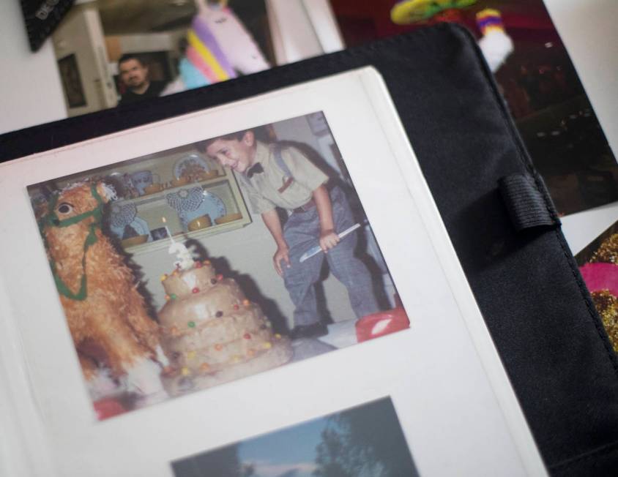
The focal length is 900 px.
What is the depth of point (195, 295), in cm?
40.8
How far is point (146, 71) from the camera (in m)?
0.498
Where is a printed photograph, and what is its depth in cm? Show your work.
Location: (212, 261)
Endpoints: (57, 290), (373, 235)
Apparent size = sqrt((373 - 57)^2 + (290 - 235)^2) = 321 px
True size: about 14.8 cm
Distance from the camera = focal length * true size / apparent size = 900 * 14.8 / 321 = 41.5 cm
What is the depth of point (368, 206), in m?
0.424
